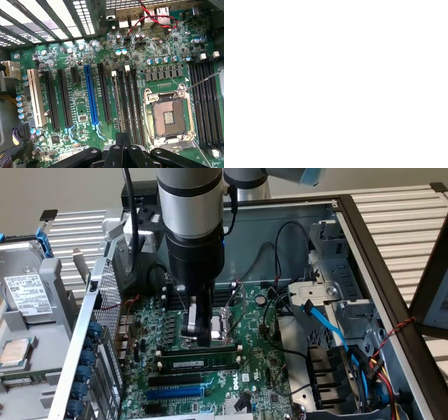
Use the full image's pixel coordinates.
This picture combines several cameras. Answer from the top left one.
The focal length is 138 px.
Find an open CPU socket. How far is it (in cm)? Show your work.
Location: (168, 117)
Edges: (165, 92), (172, 149)
Span in pixels = √((172 − 165)² + (149 − 92)²) = 57 px
Real span ≈ 8.8 cm
Distance from the camera = focal length × real span / span in pixels = 138 × 8.8 / 57 = 21.3 cm
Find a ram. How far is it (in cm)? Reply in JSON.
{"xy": [116, 105], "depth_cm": 21.6}
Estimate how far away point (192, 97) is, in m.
0.22
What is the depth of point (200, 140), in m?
0.22
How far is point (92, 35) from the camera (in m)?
0.21
